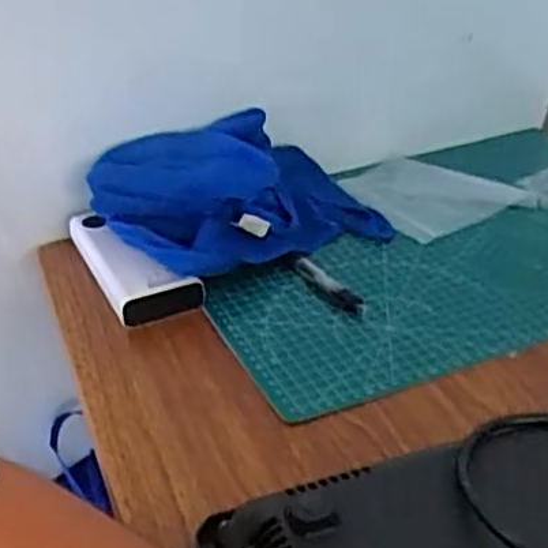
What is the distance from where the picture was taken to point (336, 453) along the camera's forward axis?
1.635 feet

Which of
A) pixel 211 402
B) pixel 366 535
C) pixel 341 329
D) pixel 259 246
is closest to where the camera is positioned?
pixel 366 535

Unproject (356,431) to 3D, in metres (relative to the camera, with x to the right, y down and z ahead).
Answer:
(0.052, 0.099, 0.507)

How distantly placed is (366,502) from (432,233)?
1.177 feet

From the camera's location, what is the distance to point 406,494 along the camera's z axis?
391 millimetres

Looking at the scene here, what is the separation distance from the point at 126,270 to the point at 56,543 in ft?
1.100

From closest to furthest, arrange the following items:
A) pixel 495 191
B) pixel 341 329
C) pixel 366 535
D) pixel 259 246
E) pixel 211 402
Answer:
pixel 366 535 < pixel 211 402 < pixel 341 329 < pixel 259 246 < pixel 495 191

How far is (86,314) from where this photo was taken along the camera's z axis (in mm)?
621

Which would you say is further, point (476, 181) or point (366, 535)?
point (476, 181)

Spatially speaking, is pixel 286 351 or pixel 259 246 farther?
pixel 259 246

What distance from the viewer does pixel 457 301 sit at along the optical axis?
627mm

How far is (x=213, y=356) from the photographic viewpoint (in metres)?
0.575

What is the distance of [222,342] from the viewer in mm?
586

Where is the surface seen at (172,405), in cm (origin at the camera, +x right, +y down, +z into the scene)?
(-6.8, 8.8, 53.3)

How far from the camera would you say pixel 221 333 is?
596 mm

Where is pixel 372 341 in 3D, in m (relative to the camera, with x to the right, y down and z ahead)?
(0.070, 0.048, 0.579)

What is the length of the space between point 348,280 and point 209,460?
0.211 m

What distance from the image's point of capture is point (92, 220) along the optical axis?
68.2cm

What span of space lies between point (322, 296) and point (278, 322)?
0.043 meters

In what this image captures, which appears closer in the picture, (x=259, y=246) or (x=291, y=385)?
(x=291, y=385)

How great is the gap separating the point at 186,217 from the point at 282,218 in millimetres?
80

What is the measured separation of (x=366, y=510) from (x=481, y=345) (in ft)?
0.768

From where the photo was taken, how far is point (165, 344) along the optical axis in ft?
1.938
